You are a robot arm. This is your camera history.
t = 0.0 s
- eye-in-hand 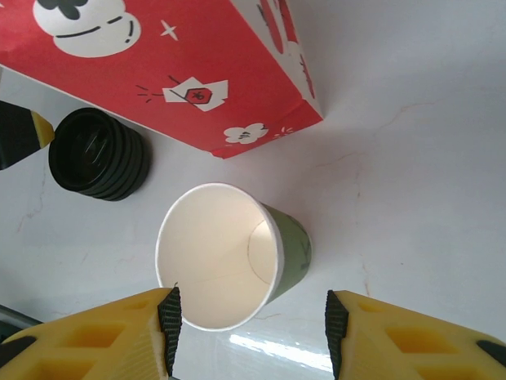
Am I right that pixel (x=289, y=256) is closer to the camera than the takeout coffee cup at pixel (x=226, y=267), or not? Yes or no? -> Yes
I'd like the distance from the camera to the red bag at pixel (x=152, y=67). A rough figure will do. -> 16 cm
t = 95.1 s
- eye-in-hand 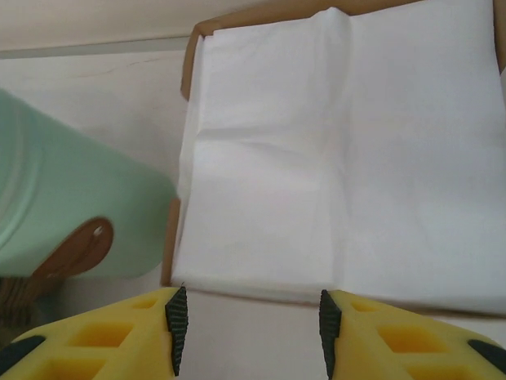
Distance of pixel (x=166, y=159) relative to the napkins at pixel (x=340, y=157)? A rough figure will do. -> 17 cm
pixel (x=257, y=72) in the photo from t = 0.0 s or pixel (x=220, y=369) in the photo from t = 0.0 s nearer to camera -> Pixel (x=257, y=72) in the photo from t = 0.0 s
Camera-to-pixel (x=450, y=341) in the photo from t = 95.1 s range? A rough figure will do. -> 6 cm
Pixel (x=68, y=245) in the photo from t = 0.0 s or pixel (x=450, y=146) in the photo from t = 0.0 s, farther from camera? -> Pixel (x=68, y=245) in the photo from t = 0.0 s
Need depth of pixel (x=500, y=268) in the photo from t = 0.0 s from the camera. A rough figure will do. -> 21 cm
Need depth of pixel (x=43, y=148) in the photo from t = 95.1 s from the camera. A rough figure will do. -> 16 cm
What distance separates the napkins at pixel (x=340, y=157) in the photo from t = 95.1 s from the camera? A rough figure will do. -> 20 cm
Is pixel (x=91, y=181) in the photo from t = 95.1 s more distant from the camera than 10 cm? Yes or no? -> Yes
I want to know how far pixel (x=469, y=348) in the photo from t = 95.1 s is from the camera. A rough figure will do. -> 6 cm
